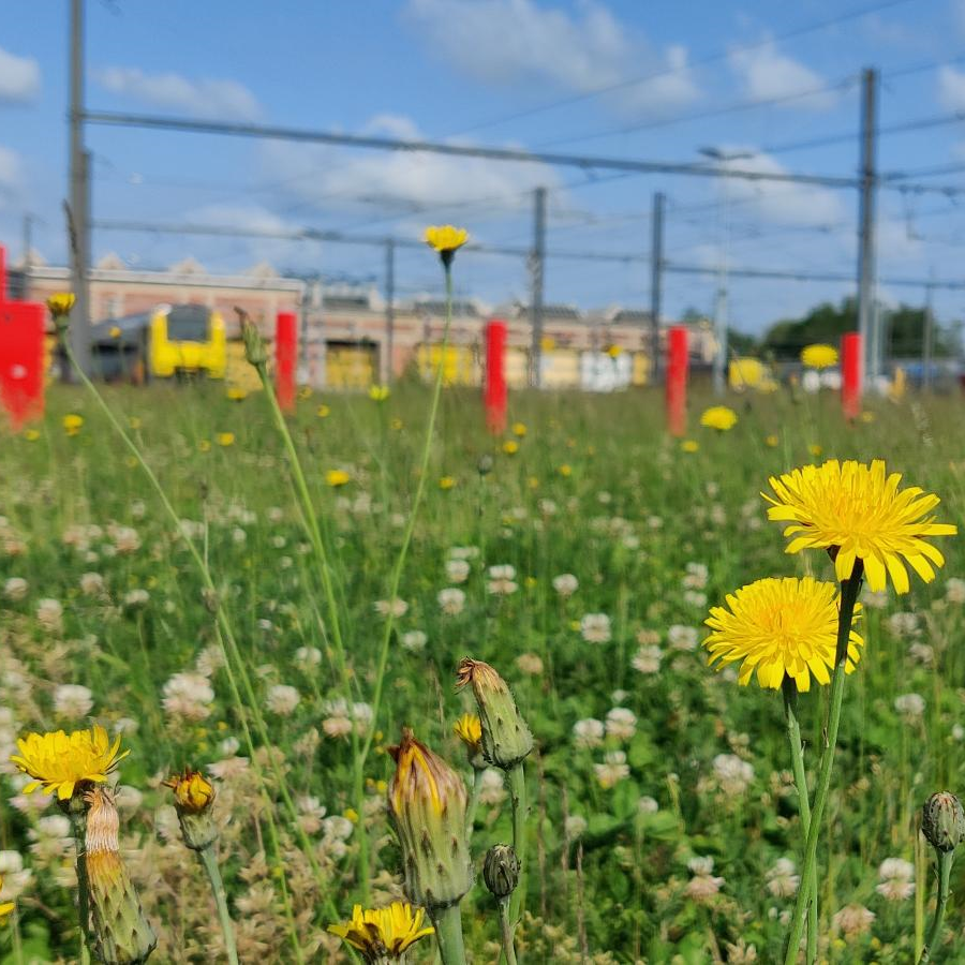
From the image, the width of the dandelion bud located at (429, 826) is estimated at 1 centimetre.
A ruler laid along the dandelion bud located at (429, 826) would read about 3 centimetres.
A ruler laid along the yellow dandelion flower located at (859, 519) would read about 3 centimetres.
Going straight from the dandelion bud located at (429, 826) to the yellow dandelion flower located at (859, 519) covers 8 centimetres.
